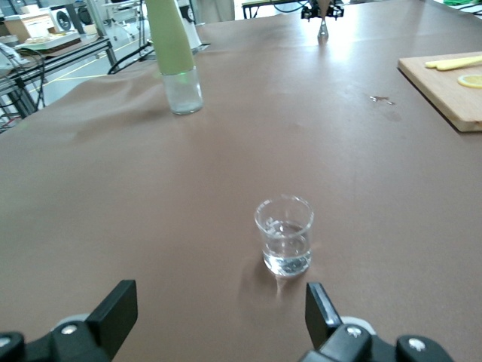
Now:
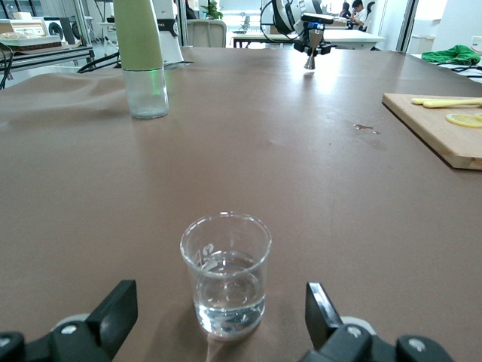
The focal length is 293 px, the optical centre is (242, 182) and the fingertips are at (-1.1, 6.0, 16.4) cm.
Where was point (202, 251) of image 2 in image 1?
[266, 222]
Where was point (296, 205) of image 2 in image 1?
[325, 180]
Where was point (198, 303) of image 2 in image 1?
[268, 254]
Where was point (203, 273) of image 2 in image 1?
[269, 235]
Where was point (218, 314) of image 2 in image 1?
[279, 261]
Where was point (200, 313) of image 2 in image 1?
[270, 260]
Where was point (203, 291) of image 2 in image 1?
[270, 247]
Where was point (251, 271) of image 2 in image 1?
[300, 233]
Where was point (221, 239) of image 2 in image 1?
[279, 213]
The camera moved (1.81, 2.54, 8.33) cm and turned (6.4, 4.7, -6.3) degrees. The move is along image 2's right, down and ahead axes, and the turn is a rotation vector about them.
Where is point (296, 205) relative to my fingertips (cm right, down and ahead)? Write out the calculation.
Match in image 1: (325, 180)
Lens distortion: small
With the camera's turn undone = (325, 180) rotated by (-6.4, -4.7, 6.3) degrees = (298, 220)
Shift in y = 220 - 205 = 15 px
Pixels from centre = 220 - 182 = 38 px
Depth = (focal length * move down - pixels from centre * move ahead) / shift = (293 * 2.54 - 38 * 8.33) / 15 = (744.22 - 316.54) / 15 = 427.68 / 15 = 28.5 cm
Right of the camera = (x - centre x) * depth / focal length = (296 - 242) * 28.5 / 293 = 5.3 cm
Down from the camera = (y - centre y) * depth / focal length = (205 - 182) * 28.5 / 293 = 2.2 cm
Offset = (right, down, depth) - fingertips = (5.3, 2.2, 28.5) - (-1.1, 6.0, 16.4) = (6.4, -3.8, 12.1) cm
Would closing now pinch that exact spot? no
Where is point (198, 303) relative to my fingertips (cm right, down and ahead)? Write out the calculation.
Match in image 1: (268, 254)
Lens distortion: small
With the camera's turn undone = (268, 254) rotated by (-6.4, -4.7, 6.3) degrees = (234, 291)
Shift in x = 234 - 198 = 36 px
Pixels from centre = 234 - 242 = -8 px
Depth = (focal length * move right - pixels from centre * move ahead) / shift = (293 * 1.81 - (-8) * 8.33) / 36 = (530.33 - (-66.64)) / 36 = 596.97 / 36 = 16.6 cm
Right of the camera = (x - centre x) * depth / focal length = (198 - 242) * 16.6 / 293 = -2.5 cm
Down from the camera = (y - centre y) * depth / focal length = (303 - 182) * 16.6 / 293 = 6.9 cm
Offset = (right, down, depth) - fingertips = (-2.5, 6.9, 16.6) - (-1.1, 6.0, 16.4) = (-1.4, 0.9, 0.2) cm
Would closing now pinch that exact spot? yes
